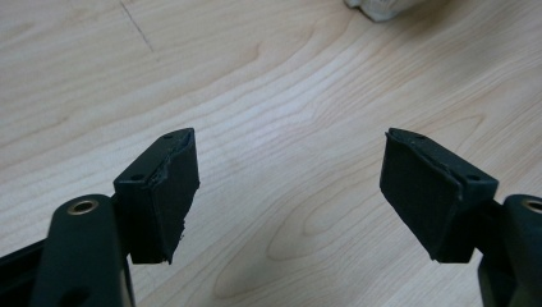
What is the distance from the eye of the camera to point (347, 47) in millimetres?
212

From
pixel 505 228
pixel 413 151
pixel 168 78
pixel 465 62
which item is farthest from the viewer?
pixel 465 62

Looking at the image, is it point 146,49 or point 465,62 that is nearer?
point 146,49

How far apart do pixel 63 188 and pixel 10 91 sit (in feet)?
0.26

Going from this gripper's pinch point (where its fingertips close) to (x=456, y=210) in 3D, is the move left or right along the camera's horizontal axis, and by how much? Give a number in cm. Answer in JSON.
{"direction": "right", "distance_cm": 3.8}

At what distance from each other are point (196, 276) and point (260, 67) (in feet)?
0.45

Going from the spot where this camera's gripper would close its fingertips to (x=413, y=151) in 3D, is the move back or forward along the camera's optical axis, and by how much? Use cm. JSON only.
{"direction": "back", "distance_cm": 2.5}

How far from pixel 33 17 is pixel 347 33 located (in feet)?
0.77

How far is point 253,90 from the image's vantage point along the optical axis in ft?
0.60

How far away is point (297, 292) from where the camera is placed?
12.9 centimetres

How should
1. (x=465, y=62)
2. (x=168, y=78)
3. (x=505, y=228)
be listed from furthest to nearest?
(x=465, y=62), (x=168, y=78), (x=505, y=228)

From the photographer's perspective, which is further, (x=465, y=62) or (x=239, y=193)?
(x=465, y=62)

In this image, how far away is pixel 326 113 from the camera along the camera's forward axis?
0.590 feet

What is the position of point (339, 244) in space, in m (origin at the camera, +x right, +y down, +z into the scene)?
(0.035, 0.046, 0.141)

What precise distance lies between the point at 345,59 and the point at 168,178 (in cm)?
17.1

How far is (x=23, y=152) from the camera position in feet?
0.49

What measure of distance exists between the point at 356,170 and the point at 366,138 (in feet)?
0.08

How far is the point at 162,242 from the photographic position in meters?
0.08

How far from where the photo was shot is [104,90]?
175 millimetres

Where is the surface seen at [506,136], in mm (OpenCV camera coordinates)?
(157, -12, 183)

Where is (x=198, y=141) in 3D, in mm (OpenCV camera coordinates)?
(-42, -7, 163)

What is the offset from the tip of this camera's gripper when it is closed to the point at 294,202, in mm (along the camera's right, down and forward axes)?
(3, 24, 38)

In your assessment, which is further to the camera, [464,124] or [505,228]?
[464,124]

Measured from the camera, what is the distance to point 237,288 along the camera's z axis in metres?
0.13

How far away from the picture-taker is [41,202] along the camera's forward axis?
13.9 centimetres

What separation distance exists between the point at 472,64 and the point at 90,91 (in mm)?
276

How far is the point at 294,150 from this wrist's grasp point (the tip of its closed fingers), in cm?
5.4
